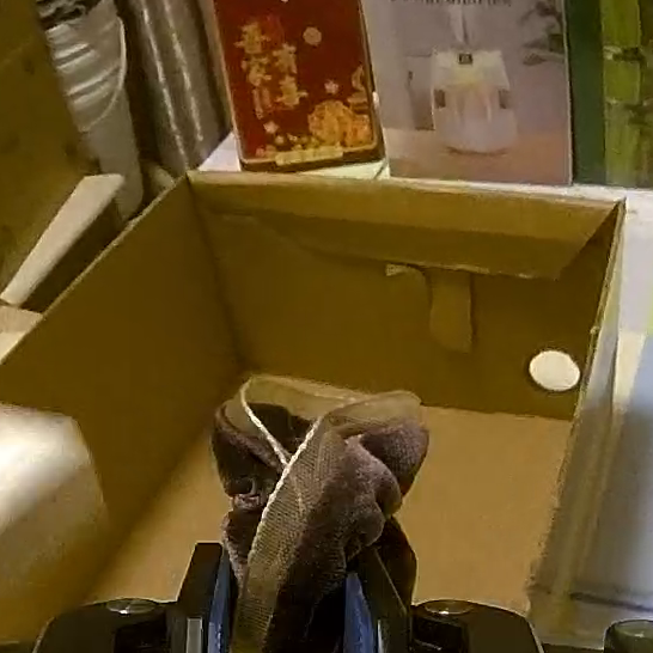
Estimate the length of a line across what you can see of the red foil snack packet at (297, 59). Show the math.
Actual size: about 10.3 cm
Edges: (226, 71), (365, 49)
Apparent size = sqrt((365 - 226)^2 + (71 - 49)^2) = 141 px
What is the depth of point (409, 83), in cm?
59.5
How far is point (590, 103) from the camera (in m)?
0.556
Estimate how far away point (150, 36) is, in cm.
166.3
